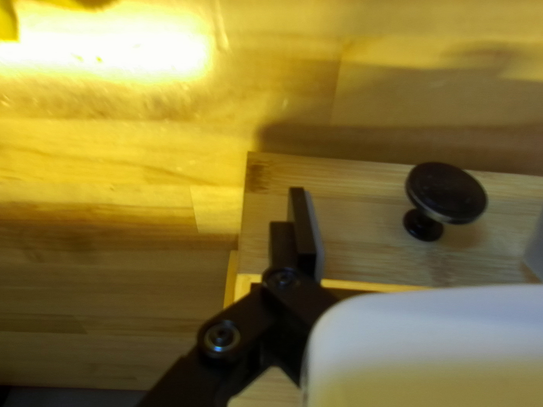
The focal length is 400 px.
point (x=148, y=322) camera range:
37 centimetres
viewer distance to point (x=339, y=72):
17 centimetres
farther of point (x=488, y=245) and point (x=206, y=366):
point (x=488, y=245)
